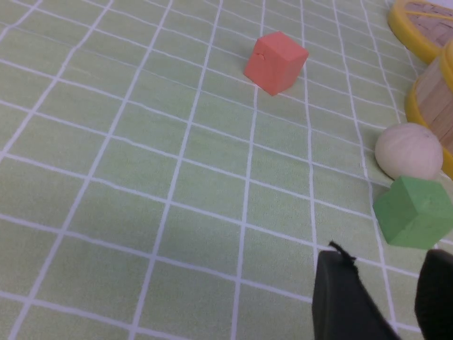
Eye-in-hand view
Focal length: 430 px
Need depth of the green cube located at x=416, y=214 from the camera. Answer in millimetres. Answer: 268 mm.
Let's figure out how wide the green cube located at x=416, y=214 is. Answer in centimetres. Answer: 5.2 cm.
